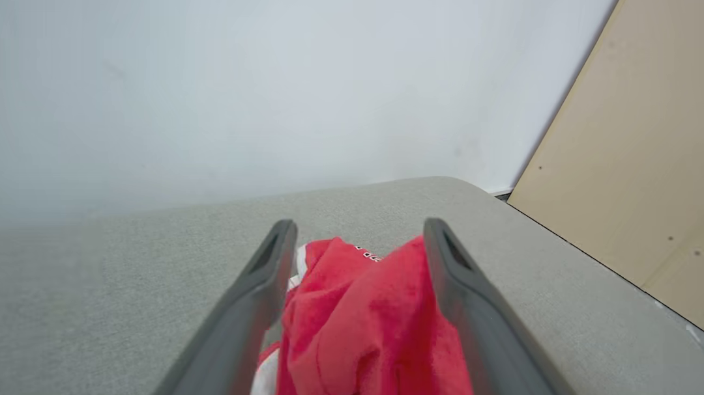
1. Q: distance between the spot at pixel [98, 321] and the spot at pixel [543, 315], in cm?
39.5 cm
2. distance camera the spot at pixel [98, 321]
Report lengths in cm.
21.7 cm
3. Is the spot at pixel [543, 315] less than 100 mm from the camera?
no
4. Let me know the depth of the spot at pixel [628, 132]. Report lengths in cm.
90.6 cm
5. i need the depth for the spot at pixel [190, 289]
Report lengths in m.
0.259 m
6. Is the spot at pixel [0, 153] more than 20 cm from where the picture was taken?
yes
